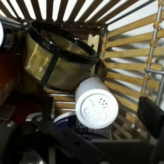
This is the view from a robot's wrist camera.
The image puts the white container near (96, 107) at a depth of 16.6 cm.
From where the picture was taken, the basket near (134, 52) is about 19.6 cm away.
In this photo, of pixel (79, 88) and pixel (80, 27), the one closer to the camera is pixel (79, 88).
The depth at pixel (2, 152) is 8.1 cm.
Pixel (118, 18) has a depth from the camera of 21.0 cm.
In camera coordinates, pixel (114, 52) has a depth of 22.3 cm.
